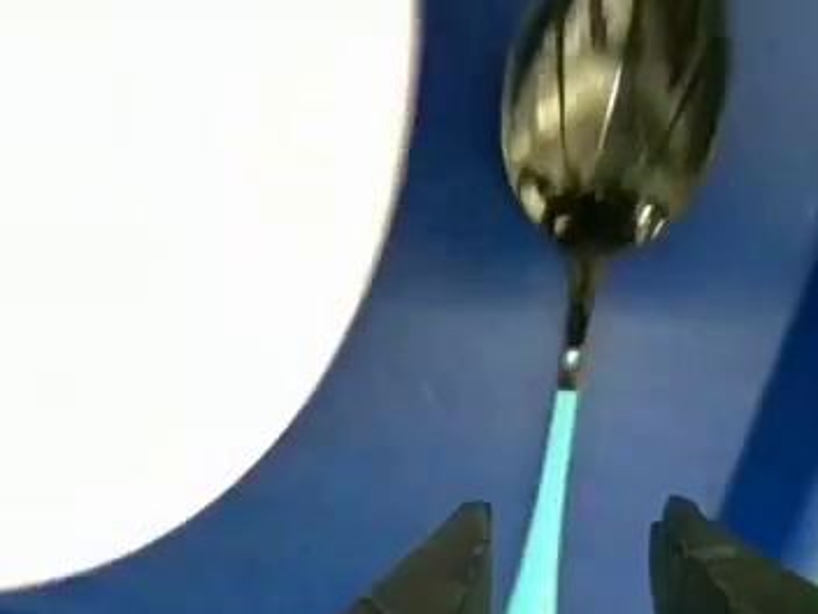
### For the fingertips to meet the spoon @ 616,73, what sideways, vertical and forward/back shift is required (millimetres)?
right: 7, up: 65 and forward: 48

